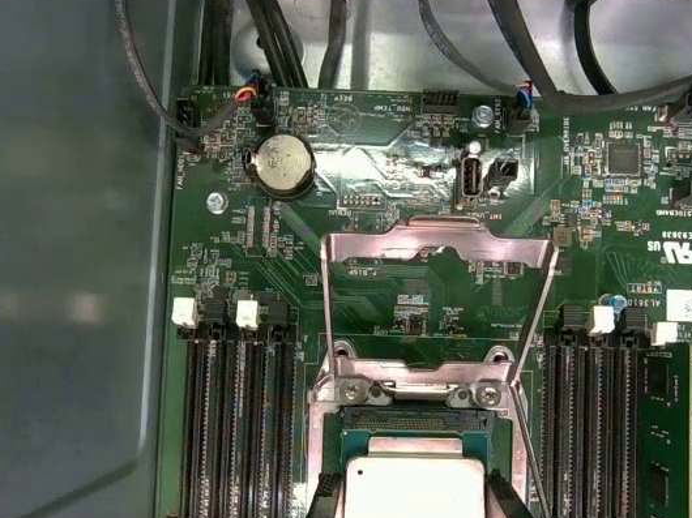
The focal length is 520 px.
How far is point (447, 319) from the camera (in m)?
0.183
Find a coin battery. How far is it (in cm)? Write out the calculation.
Position in the image: (282, 162)
Endpoints: (265, 137), (299, 196)
Apparent span = sqrt((299 - 265)^2 + (196 - 137)^2) = 68 px
Physical span ≈ 2.3 cm
Depth = focal length * physical span / apparent span = 520 * 2.3 / 68 = 17.6 cm
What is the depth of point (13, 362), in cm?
11.0
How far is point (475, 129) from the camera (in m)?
0.187
